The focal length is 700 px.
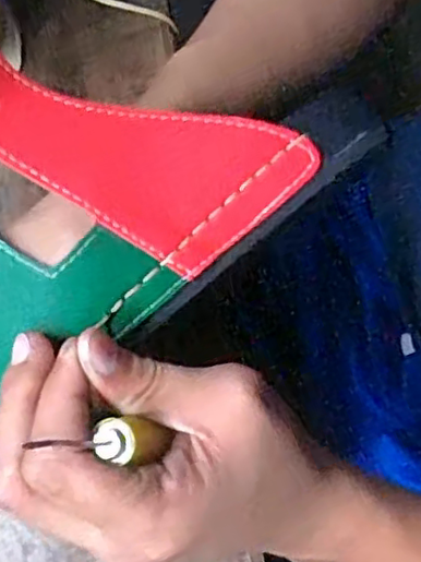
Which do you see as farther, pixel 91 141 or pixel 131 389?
pixel 91 141

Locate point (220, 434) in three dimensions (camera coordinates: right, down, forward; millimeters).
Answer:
(3, 52, 234)

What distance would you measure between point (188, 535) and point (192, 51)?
0.650ft

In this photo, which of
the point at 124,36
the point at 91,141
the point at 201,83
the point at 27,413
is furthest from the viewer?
the point at 124,36

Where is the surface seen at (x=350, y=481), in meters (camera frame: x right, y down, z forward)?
(0.055, 0.079, 0.274)

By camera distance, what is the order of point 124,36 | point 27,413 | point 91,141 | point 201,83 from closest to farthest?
1. point 27,413
2. point 91,141
3. point 201,83
4. point 124,36

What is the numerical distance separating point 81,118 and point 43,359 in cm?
8.9

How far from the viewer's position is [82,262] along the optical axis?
246 mm

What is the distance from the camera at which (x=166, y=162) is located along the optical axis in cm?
26.5

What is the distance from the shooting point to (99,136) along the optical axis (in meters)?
0.26

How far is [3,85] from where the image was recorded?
0.776 ft

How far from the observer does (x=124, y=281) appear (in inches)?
9.93

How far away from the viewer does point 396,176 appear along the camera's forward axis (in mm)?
409

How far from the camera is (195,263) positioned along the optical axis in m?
0.26

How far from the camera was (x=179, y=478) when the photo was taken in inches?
8.71

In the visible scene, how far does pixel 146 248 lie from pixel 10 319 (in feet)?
0.18

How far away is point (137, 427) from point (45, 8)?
250 mm

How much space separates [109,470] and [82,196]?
96 millimetres

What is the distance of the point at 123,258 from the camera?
0.828ft

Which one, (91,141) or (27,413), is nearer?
(27,413)

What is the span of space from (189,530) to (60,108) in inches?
5.96

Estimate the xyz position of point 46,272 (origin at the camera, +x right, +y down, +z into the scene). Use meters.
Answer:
(-0.058, -0.003, 0.242)
